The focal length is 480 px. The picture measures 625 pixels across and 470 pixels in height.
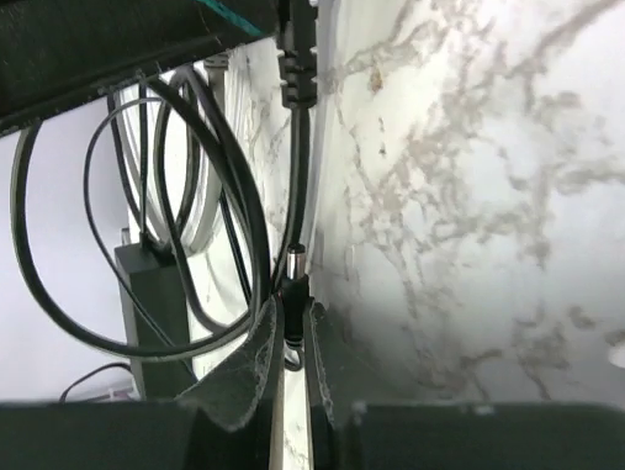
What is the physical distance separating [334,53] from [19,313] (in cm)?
61.6

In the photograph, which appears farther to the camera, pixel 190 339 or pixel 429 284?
pixel 190 339

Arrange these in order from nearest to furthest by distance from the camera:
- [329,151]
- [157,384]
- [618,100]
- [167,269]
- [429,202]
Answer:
[618,100], [429,202], [329,151], [167,269], [157,384]

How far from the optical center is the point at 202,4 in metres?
0.10

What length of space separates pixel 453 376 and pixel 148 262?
0.851 ft

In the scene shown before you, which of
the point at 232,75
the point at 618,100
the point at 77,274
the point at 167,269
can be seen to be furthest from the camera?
the point at 77,274

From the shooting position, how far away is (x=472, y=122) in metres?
0.09

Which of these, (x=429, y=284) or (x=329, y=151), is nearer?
(x=429, y=284)

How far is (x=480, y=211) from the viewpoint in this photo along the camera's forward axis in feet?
0.29

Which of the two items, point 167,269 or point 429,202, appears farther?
point 167,269

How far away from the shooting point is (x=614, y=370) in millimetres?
71

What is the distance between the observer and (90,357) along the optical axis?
68.1 centimetres

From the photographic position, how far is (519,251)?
83 millimetres

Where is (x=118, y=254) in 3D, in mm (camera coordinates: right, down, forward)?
(-137, 14, 338)

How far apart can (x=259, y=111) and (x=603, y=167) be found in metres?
0.12

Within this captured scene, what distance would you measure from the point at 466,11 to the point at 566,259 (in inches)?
1.82

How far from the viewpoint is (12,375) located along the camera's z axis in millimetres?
634

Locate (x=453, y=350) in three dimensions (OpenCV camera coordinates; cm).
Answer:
(2.9, 2.4, 10.1)

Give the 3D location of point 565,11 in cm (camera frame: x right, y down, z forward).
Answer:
(3.7, -3.2, 7.0)

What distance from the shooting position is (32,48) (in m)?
0.10

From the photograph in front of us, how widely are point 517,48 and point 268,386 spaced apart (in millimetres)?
69

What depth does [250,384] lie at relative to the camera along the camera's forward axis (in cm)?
8.3
